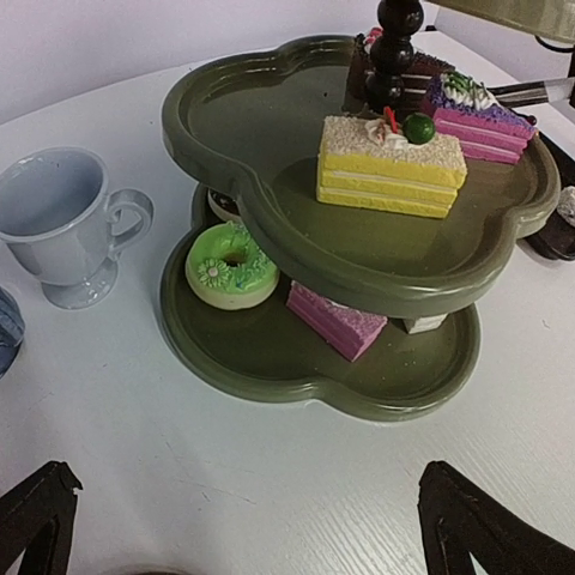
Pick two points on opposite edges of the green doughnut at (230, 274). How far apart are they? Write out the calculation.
Actual size ≈ 6.5 cm
Opposite edges: (200, 235), (255, 305)
Apparent size = sqrt((255 - 200)^2 + (305 - 235)^2) = 89 px
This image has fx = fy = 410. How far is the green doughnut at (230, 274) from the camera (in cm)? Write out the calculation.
Depth = focal length * actual size / apparent size = 410 * 6.5 / 89 = 29.9 cm
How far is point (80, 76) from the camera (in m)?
0.464
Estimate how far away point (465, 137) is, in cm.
20.4
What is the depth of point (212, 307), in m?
0.293
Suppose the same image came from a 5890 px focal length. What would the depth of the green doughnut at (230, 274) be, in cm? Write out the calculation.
Depth = focal length * actual size / apparent size = 5890 * 6.5 / 89 = 430.2 cm
